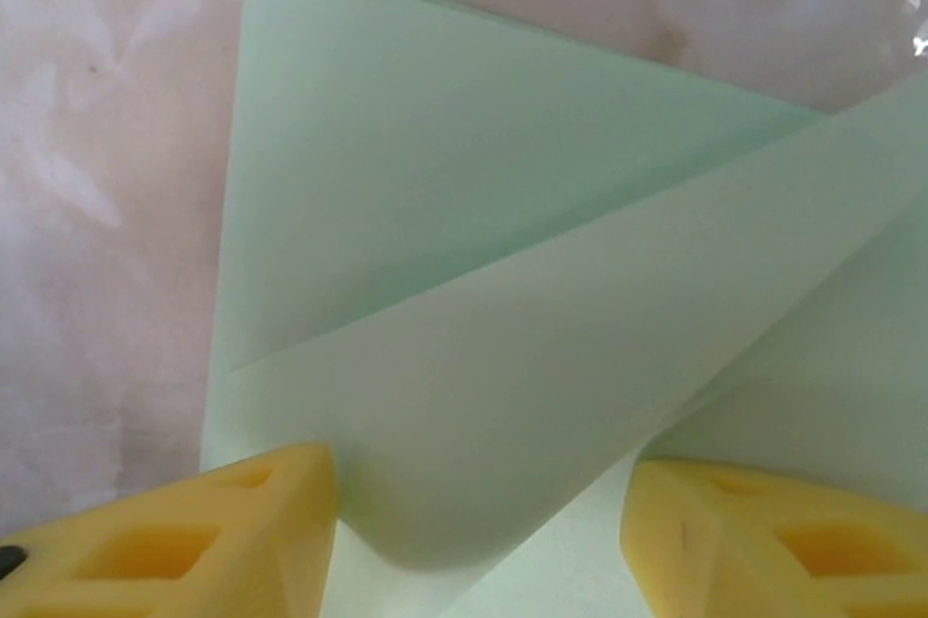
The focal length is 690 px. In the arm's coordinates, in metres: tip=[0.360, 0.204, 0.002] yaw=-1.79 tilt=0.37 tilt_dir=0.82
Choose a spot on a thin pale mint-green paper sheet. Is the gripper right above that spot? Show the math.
Thin pale mint-green paper sheet: pixel (416, 137)
Where the gripper would land: (498, 475)
Gap right in the picture ≈ -0.011 m
Gap up in the picture ≈ 0.046 m
Picture right, in the arm's axes = (cos(yaw), sin(yaw)) = (cos(-1.79), sin(-1.79)) = (-0.217, -0.976)
Picture up, in the arm's axes = (-sin(yaw), cos(yaw)) = (0.976, -0.217)
Move = gap right × picture right + gap up × picture up = -0.011 × (-0.217, -0.976) + 0.046 × (0.976, -0.217) = (0.047, 0.001) m
Goal = tip + move = (0.360, 0.204) + (0.047, 0.001) = (0.407, 0.205) m
Distance to move = √(0.047² + 0.001²) = 0.047 m
Lined up (within 0.02 m)? 0.047 ≥ 0.02, so no
